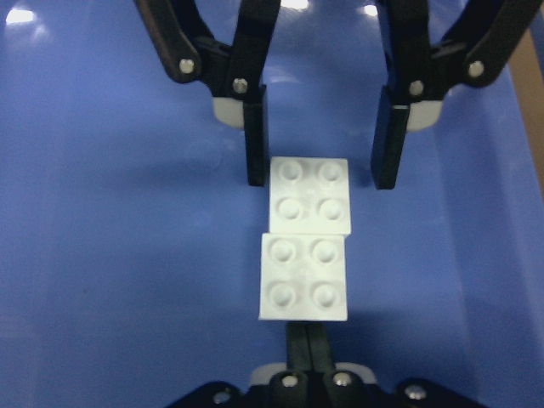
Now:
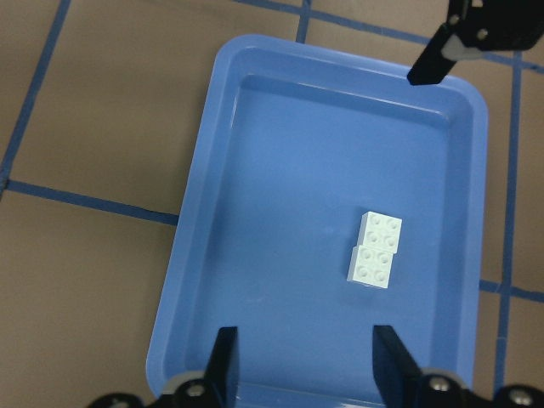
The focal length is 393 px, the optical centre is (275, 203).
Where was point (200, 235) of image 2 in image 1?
out of view
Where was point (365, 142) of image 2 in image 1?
hidden
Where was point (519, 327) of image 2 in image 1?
out of view
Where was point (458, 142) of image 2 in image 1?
out of view
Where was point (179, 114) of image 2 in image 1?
out of view
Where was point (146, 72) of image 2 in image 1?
out of view
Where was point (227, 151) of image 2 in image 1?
out of view
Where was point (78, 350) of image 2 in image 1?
out of view
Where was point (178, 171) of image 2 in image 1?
out of view
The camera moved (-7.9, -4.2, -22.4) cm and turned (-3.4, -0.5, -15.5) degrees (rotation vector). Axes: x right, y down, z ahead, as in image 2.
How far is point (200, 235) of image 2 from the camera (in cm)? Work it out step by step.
Match in image 1: out of view, so can't triangulate
Depth by eye ≈ 35.9 cm
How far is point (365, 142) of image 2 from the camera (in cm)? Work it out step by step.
Match in image 1: hidden, so can't triangulate
Depth by eye ≈ 42.1 cm
